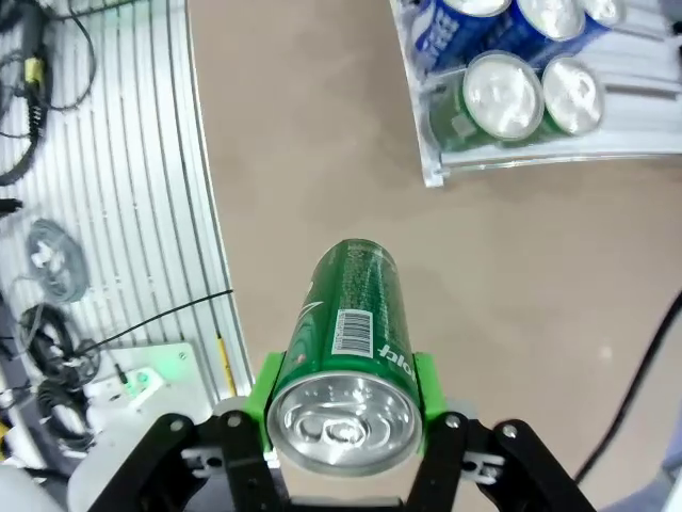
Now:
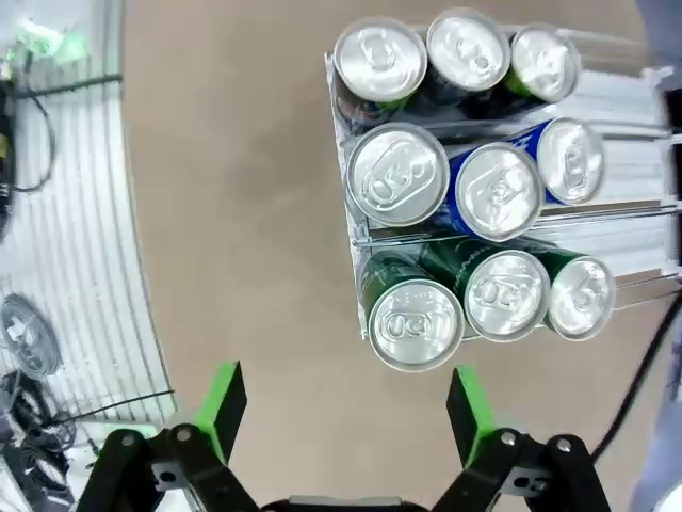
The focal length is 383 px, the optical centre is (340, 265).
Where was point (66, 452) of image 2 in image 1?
[88, 389]
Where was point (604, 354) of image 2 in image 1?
[647, 229]
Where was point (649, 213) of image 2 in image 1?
[668, 101]
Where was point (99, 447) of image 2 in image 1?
[126, 375]
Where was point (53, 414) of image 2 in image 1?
[76, 346]
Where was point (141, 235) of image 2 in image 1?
[202, 103]
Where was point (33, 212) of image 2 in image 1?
[68, 131]
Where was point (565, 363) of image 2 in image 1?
[613, 232]
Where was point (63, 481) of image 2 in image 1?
[82, 428]
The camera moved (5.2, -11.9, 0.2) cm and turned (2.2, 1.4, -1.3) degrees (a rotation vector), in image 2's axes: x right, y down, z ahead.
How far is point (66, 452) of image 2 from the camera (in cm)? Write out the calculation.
In image 1: (88, 389)
Lens distortion: too large to triangulate
Estimated depth ≈ 50.1 cm
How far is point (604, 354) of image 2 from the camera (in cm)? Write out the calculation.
In image 1: (647, 229)
Lens distortion: too large to triangulate
Estimated depth ≈ 34.8 cm
